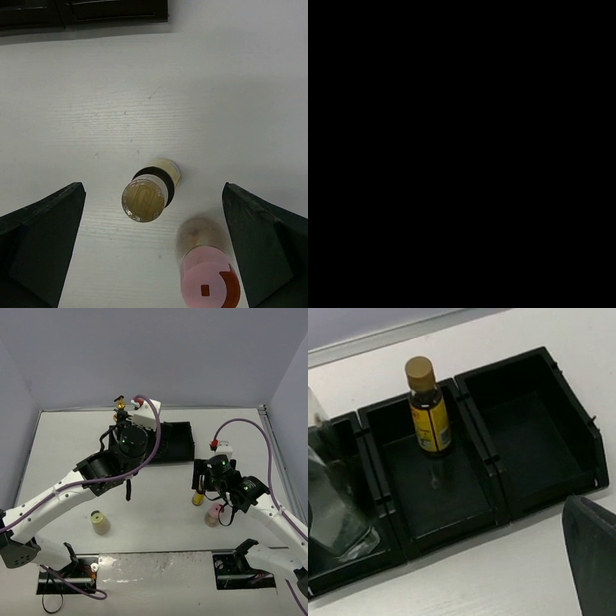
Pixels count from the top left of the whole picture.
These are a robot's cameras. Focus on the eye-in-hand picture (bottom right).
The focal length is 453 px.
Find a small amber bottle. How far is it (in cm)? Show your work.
Location: (425, 410)
Endpoints: (411, 408), (445, 401)
Apparent span = sqrt((445 - 411)^2 + (408 - 401)^2) = 35 px
Real span: about 3.8 cm
Distance from the camera = focal length * real span / apparent span = 453 * 3.8 / 35 = 49.2 cm
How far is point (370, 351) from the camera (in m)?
0.68
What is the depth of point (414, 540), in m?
0.48
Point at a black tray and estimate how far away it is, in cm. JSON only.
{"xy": [596, 469], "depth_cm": 50.2}
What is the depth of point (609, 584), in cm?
10.7
